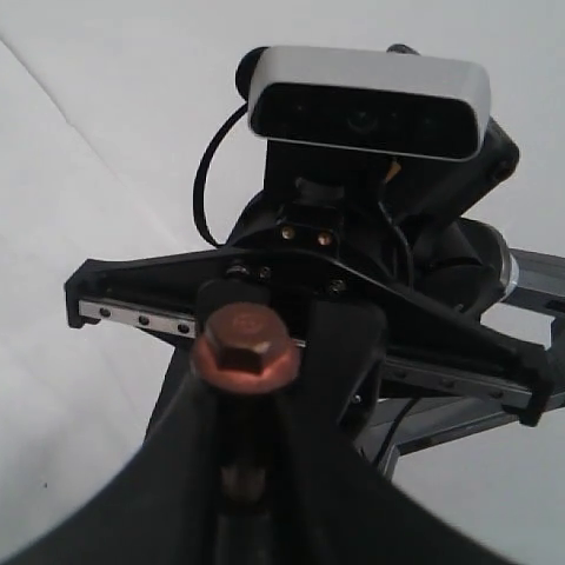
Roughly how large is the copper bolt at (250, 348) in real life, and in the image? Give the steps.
True size ≈ 1.9 cm
Edges: (192, 348), (297, 348)
Size in the image = 297 - 192 = 105 px
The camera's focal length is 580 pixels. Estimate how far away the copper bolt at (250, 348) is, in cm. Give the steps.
Depth = focal length * true size / size in the image = 580 * 1.9 / 105 = 10.5 cm
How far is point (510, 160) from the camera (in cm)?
25.5
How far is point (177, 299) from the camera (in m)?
0.228
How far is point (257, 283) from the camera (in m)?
0.211
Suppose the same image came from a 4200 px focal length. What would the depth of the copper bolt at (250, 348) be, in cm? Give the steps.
Depth = focal length * true size / size in the image = 4200 * 1.9 / 105 = 76.0 cm
